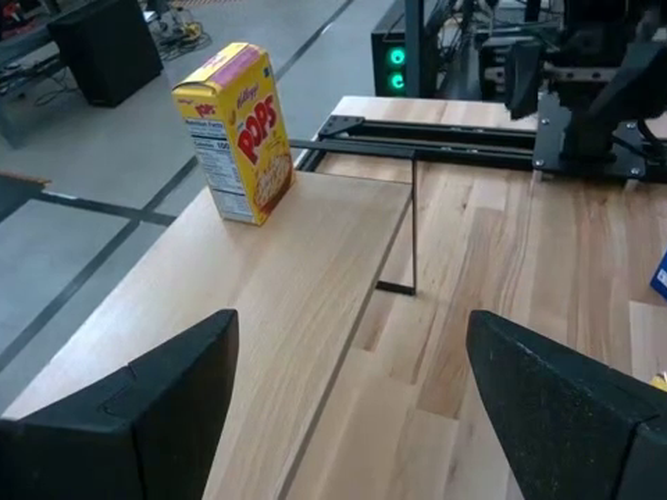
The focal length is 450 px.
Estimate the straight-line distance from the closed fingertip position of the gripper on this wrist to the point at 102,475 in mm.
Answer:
68

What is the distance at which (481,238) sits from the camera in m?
0.545

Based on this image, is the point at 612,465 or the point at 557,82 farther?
the point at 557,82

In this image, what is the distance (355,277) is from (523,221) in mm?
317

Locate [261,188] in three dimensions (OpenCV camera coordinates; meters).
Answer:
(-0.060, -0.051, 0.373)

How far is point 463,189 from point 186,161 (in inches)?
82.27

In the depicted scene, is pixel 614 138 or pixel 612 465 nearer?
pixel 612 465

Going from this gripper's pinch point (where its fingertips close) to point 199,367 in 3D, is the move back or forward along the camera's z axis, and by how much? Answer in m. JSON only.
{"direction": "back", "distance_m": 0.031}

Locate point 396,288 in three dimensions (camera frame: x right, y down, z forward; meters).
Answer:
(0.070, 0.042, 0.503)

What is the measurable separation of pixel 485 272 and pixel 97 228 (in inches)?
80.68

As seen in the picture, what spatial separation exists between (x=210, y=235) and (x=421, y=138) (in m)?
0.435

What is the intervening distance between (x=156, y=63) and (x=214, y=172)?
3545 mm

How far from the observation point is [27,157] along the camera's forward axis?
2.713 metres

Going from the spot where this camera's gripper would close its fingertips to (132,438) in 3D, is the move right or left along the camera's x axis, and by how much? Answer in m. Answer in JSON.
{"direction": "left", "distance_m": 0.033}

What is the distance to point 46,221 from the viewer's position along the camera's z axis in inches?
86.82

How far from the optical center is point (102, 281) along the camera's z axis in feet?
5.990

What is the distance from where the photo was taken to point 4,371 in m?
1.566

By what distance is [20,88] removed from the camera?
3.059 metres

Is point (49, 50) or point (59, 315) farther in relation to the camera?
point (49, 50)

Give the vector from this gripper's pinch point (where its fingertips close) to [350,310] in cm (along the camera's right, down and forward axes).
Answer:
(0.5, 2.1, 19.7)

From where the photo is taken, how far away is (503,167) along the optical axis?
635 mm

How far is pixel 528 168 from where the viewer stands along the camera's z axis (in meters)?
0.621

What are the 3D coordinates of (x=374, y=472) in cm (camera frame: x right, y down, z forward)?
(3.4, 18.4, 37.0)

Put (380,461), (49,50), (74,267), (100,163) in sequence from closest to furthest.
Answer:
(380,461), (74,267), (100,163), (49,50)

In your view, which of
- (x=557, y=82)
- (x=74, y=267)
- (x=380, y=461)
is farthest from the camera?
(x=74, y=267)

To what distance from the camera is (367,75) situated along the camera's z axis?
9.616 ft

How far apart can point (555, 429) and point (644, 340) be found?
43.2cm
